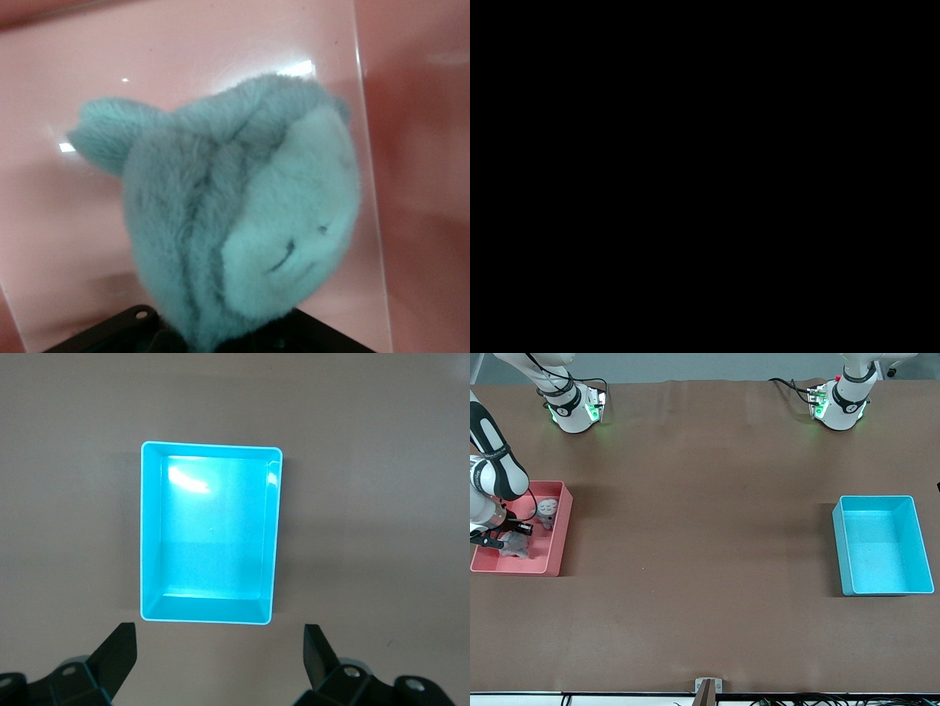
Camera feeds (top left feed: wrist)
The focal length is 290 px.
the plush toy located at <242, 229> to pixel <366, 279> dist - 11.2 centimeters.
depth at pixel <297, 200> - 8.7 centimeters.
camera range to the plush toy located at <242, 229> - 8.1 centimeters.
pixel <88, 114> distance from viewpoint - 14.2 centimeters.
